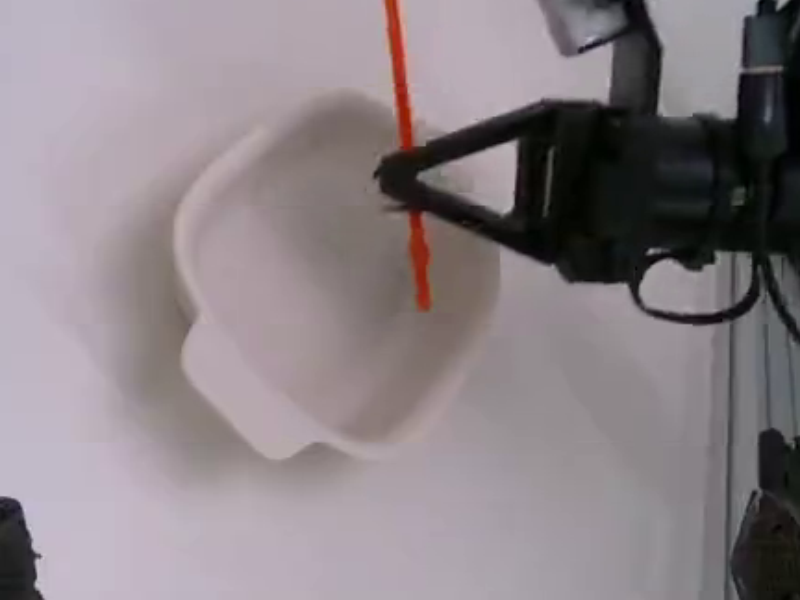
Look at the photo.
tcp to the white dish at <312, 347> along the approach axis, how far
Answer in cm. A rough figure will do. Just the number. 22
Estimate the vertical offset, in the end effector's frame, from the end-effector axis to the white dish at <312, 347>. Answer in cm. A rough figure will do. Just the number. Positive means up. -11
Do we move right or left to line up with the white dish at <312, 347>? left
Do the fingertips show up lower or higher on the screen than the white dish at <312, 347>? lower
